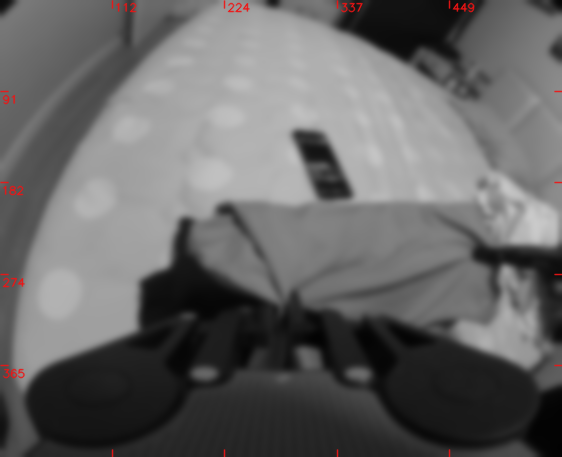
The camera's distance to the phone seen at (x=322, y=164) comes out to 46.9 cm.
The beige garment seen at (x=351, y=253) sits 18.7 cm from the camera.
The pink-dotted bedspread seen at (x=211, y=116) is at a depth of 45.3 cm.
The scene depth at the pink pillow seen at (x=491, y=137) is 102.7 cm.
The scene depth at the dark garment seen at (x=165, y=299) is 25.9 cm.
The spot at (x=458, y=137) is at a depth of 95.5 cm.
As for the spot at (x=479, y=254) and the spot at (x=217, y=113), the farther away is the spot at (x=217, y=113).
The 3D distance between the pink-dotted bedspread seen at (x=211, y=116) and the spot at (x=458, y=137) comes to 110.2 cm.
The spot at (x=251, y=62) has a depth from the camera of 60.9 cm.
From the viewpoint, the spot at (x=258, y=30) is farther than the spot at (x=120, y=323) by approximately 50.1 cm.
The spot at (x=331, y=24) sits 180.5 cm from the camera.
